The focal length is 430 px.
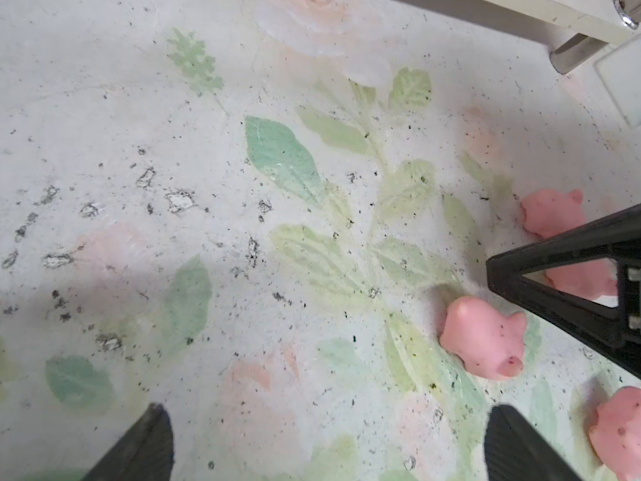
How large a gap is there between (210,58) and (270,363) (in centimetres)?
13.8

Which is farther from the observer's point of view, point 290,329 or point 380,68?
point 380,68

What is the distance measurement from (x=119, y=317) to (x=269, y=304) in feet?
0.190

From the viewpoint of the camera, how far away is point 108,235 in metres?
0.165

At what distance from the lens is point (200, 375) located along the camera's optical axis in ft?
0.551

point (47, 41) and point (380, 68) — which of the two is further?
point (380, 68)

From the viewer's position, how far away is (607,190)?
36.7cm

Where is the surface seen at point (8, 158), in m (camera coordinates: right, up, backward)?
(-0.112, 0.028, -0.156)

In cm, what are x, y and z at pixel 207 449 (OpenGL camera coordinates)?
(-4.0, -6.8, -16.3)

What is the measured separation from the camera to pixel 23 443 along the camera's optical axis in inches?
5.48

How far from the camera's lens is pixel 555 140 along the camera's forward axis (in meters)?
0.349

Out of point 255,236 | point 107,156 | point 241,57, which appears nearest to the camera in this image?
point 107,156

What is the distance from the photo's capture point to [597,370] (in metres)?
0.284

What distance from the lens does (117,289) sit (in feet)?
0.532

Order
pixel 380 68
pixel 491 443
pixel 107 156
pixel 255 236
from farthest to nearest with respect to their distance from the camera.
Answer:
pixel 380 68, pixel 255 236, pixel 107 156, pixel 491 443

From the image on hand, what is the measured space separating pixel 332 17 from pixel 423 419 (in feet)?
0.722

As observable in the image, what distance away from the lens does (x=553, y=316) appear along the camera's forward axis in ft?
0.709

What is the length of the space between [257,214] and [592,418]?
0.234m

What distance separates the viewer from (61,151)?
16.5cm

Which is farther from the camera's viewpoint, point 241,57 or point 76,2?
point 241,57

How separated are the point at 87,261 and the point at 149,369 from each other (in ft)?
0.140

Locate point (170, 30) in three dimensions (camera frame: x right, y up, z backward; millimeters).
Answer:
(-73, 96, -202)

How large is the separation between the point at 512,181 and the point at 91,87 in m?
0.265
